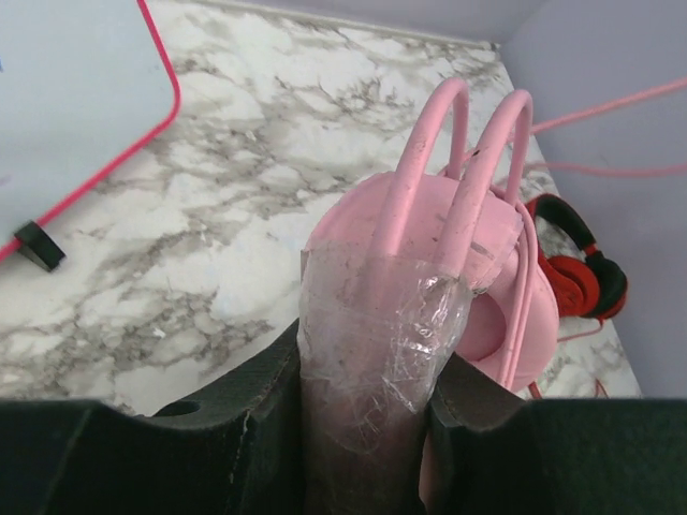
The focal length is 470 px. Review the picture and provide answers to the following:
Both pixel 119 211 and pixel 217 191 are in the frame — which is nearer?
pixel 119 211

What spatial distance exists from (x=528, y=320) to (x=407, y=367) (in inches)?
5.20

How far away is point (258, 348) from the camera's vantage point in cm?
39.5

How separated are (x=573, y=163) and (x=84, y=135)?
27.42 inches

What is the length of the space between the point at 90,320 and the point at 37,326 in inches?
1.19

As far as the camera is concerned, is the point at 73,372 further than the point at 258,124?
No

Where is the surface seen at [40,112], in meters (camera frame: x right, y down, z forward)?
(-0.182, -0.088, 0.297)

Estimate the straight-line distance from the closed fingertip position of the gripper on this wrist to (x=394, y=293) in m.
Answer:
0.067

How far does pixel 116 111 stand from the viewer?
34.0 cm

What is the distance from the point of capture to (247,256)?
16.38 inches

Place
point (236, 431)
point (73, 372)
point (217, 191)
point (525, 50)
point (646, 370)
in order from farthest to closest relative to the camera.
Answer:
point (525, 50), point (646, 370), point (217, 191), point (73, 372), point (236, 431)

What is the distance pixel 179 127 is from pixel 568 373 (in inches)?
21.88

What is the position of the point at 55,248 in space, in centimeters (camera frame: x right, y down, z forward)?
(-18.5, -0.6, 31.7)

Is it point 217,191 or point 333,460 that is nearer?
point 333,460

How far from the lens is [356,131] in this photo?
1.760ft

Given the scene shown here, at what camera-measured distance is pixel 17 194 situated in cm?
29.9

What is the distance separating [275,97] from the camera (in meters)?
0.490

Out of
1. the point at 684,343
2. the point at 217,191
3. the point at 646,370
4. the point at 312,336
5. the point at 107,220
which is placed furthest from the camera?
the point at 646,370

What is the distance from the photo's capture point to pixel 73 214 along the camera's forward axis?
0.356 metres

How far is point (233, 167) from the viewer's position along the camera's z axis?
0.437 metres

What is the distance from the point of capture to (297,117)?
1.627 feet

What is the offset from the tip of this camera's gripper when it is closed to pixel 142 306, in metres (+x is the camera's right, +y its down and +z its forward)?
(-0.156, 0.016, 0.211)

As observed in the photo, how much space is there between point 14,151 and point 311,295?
11.10 inches

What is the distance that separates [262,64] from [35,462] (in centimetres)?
51.0

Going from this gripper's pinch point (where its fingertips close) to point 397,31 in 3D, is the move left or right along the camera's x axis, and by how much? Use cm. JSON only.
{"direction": "right", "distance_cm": 6.9}

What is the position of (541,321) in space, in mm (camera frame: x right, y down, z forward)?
(88, 28, 198)

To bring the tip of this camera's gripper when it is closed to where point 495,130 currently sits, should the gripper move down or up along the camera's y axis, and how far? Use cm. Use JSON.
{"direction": "up", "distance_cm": 5.0}
